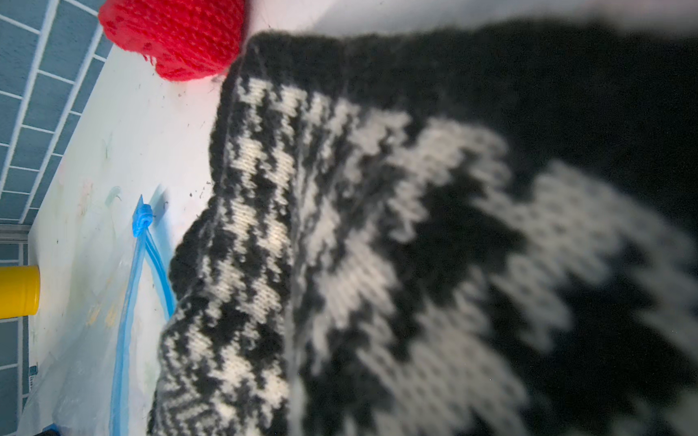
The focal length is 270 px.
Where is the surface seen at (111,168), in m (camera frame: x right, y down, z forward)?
(-0.272, -0.052, 0.336)

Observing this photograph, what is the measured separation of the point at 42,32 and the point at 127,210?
240 millimetres

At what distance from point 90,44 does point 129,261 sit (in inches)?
11.08

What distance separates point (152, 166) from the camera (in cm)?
26.7

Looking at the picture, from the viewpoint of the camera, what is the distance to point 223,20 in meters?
0.167

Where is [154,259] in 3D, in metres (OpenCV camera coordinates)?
(-0.164, 0.033, 0.243)

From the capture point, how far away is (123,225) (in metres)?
0.306

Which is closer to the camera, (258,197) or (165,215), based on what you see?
(258,197)

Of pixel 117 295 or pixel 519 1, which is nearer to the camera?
pixel 519 1

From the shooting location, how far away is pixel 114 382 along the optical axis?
0.294m

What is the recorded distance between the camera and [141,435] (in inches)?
9.99

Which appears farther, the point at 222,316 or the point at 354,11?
the point at 354,11

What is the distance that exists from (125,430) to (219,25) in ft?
1.135

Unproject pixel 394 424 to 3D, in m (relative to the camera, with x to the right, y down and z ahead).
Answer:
(0.008, 0.032, 0.043)

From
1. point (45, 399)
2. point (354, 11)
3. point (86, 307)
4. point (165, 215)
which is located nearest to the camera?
point (354, 11)

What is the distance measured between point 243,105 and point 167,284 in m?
0.191

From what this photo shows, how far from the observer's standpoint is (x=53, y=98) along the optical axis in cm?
42.5

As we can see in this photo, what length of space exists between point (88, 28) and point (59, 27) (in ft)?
0.089

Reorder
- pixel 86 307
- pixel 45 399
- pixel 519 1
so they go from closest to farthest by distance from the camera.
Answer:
pixel 519 1
pixel 86 307
pixel 45 399

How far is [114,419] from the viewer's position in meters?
0.287

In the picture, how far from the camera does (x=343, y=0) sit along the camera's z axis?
0.139m

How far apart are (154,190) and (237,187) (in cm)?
20.1

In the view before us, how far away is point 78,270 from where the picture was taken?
399 mm
